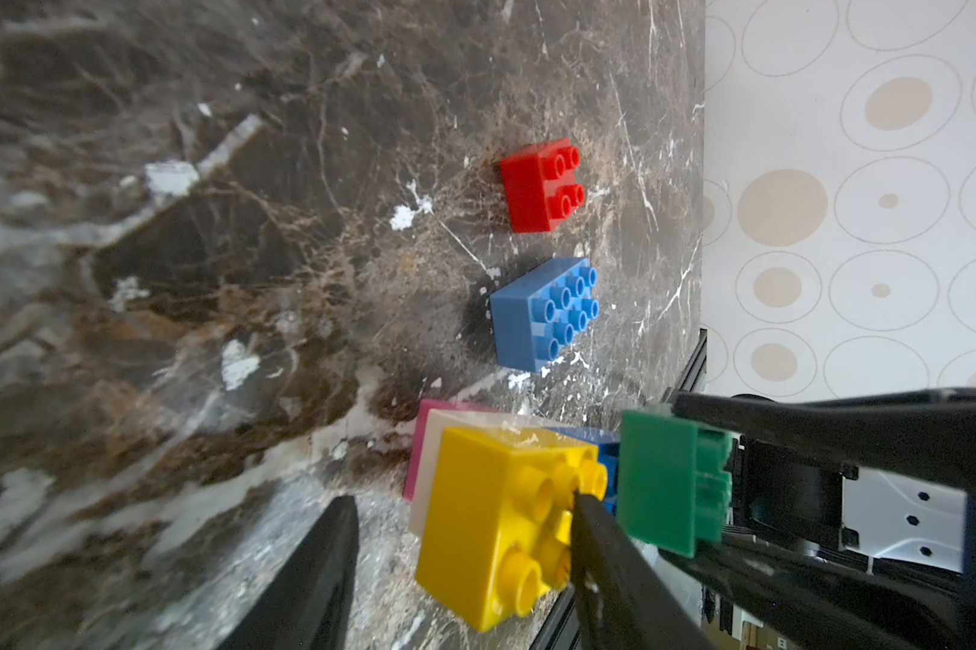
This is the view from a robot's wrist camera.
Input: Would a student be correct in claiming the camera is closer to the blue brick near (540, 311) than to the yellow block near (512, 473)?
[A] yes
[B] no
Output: B
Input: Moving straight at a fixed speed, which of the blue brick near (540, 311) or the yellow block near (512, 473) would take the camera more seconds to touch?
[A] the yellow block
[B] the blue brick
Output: B
